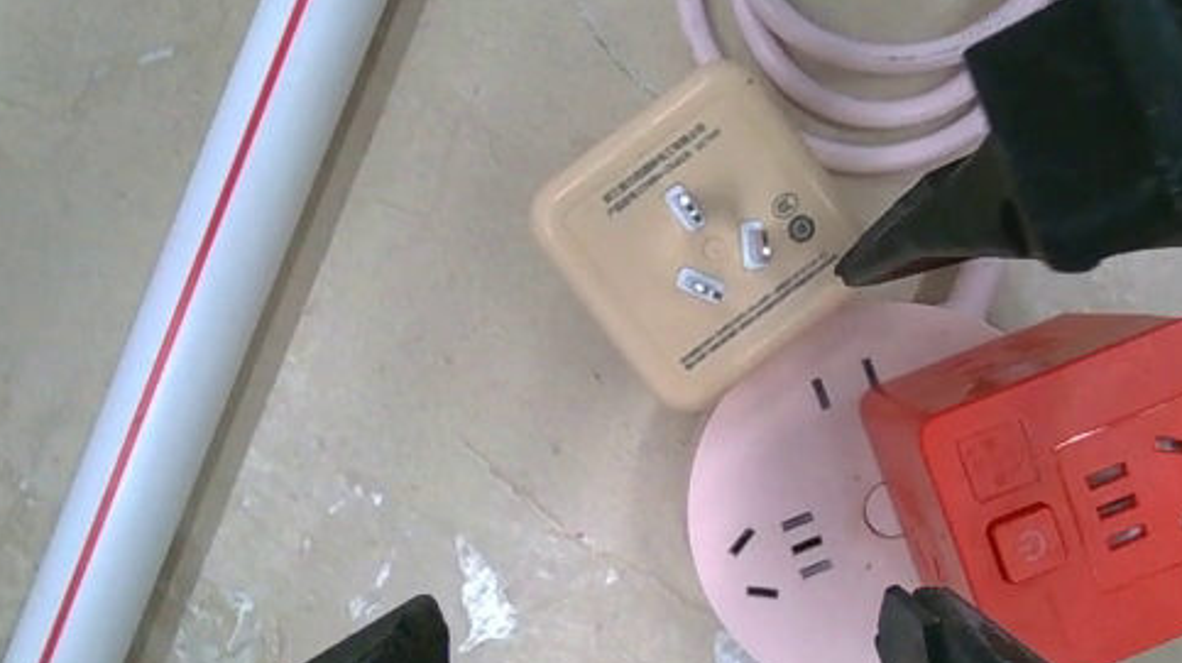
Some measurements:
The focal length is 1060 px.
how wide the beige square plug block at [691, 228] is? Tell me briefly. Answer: I'd say 0.054 meters.
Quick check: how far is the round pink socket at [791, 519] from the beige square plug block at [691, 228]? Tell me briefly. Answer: 0.078 meters
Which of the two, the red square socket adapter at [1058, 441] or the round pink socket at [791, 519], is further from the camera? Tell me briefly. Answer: The round pink socket is more distant.
